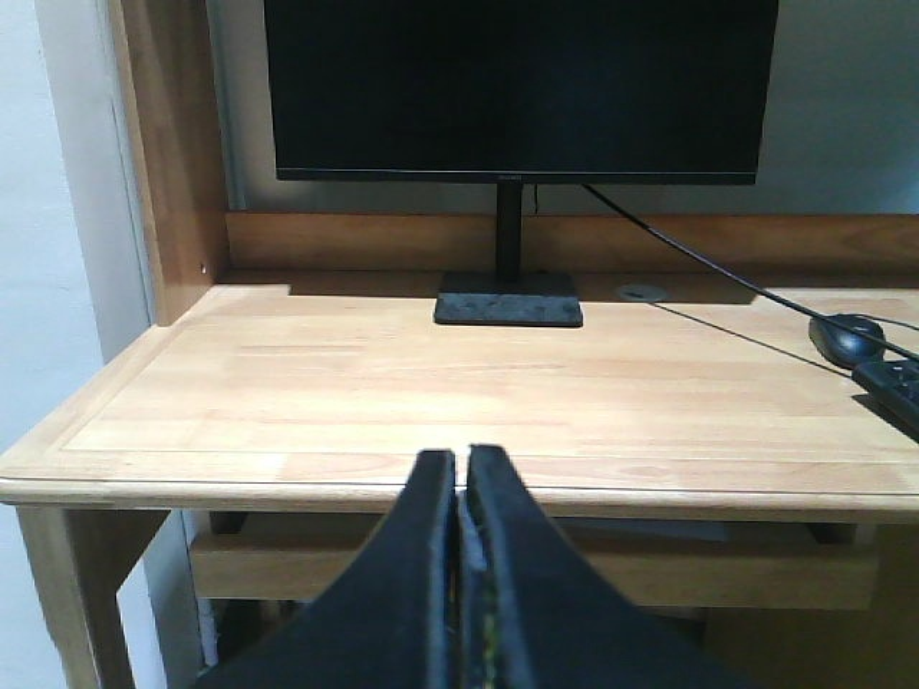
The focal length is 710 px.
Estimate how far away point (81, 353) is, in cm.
81.5
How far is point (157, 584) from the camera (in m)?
0.960
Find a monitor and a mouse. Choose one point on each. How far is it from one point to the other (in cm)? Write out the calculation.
Monitor: pixel (517, 86), depth ≈ 77.6 cm
Mouse: pixel (847, 338), depth ≈ 71.8 cm
Difference across the image ≈ 42.2 cm
Depth difference = 77.6 - 71.8 = 5.8 cm
Straight-line distance = sqrt(difference across the image^2 + depth difference^2) = sqrt(42.2^2 + 5.8^2) = 42.6 cm
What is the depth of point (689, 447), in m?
0.575
